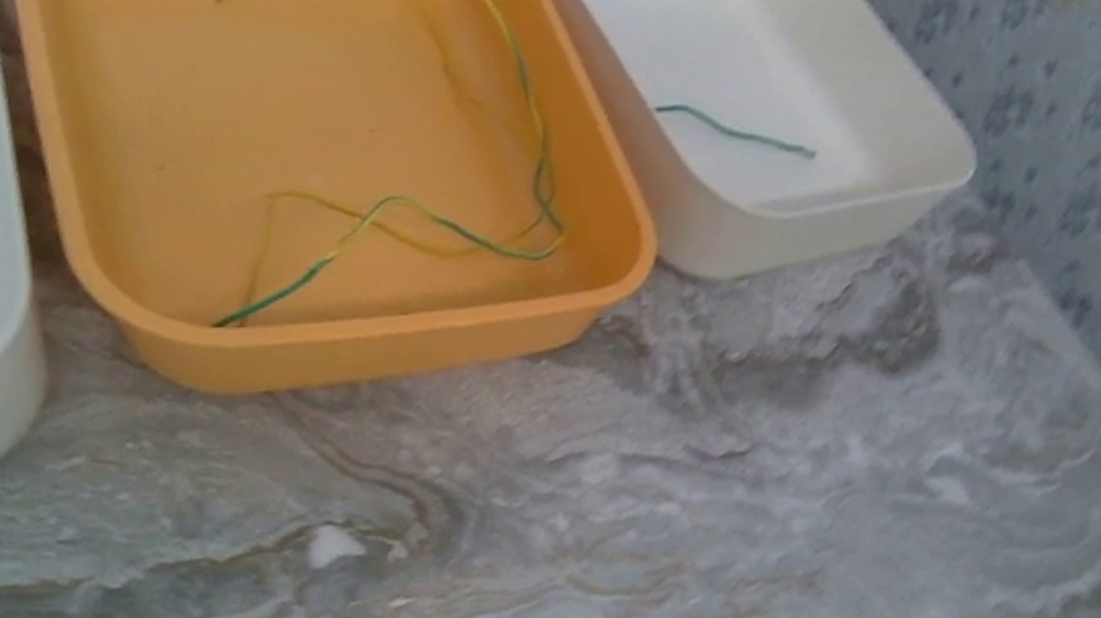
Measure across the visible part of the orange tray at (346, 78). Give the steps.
Real size ≈ 24.6 cm
Edges: (50, 174), (593, 98)
Apparent size = √((593 − 50)² + (174 − 98)²) = 548 px
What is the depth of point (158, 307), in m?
0.352
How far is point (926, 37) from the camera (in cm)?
75.2
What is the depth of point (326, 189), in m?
0.418
